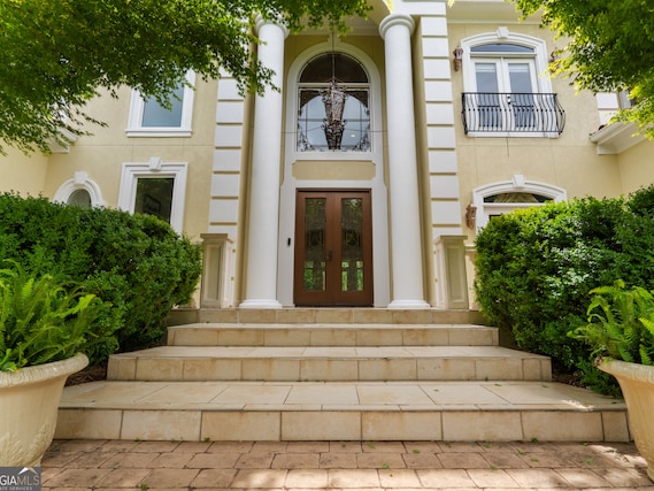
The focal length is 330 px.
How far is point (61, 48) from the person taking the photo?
336 centimetres

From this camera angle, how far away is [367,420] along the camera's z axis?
2.26 metres

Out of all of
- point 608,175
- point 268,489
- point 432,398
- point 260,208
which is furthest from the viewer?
point 608,175

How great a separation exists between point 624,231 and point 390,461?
262 centimetres

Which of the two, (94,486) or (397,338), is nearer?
(94,486)

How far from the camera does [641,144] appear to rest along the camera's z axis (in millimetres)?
6148

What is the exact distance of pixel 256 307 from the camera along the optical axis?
5117mm

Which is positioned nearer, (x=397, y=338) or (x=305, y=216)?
(x=397, y=338)

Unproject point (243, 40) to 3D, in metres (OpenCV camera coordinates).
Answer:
(-1.00, -2.44, 3.97)

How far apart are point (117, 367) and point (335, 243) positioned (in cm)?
463

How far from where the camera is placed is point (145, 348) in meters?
3.66

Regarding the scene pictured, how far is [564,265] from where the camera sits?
9.63ft

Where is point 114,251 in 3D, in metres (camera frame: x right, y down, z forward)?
(-2.02, 0.06, 3.20)

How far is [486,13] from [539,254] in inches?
268

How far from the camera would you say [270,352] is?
3.44 metres

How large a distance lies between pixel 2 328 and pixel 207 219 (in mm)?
5058

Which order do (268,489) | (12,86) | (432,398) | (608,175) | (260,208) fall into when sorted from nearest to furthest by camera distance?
1. (268,489)
2. (432,398)
3. (12,86)
4. (260,208)
5. (608,175)

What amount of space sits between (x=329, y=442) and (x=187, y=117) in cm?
682

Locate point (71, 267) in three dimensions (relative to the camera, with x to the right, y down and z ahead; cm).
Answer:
(-221, 19, 293)

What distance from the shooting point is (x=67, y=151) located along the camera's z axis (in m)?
6.87

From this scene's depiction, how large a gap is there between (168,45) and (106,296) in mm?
2649

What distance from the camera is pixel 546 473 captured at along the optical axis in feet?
6.02

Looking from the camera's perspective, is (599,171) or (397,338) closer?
(397,338)
